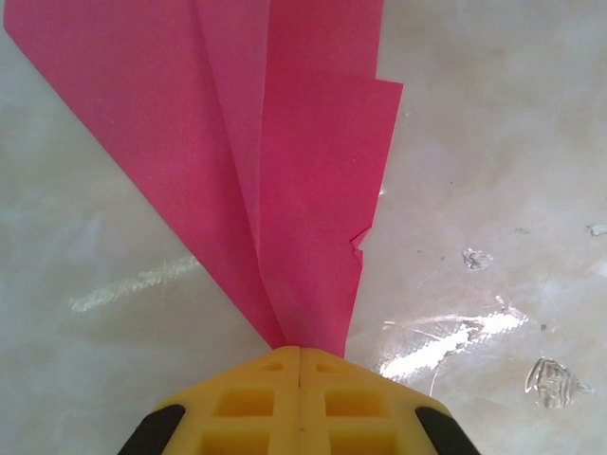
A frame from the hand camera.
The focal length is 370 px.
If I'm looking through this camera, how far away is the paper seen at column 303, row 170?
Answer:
10.1 cm
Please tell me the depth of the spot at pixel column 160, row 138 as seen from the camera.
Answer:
10.0 cm
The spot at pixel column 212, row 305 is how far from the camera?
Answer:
10.3 cm
